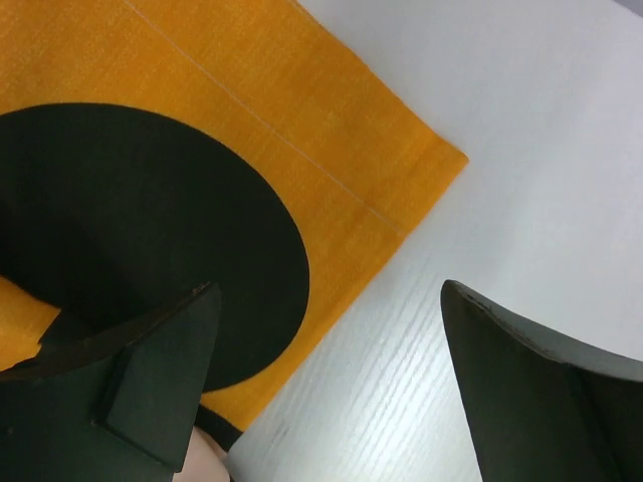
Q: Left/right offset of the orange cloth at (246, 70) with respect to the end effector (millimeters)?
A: left 36 mm
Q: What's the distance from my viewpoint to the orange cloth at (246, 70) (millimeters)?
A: 170 mm
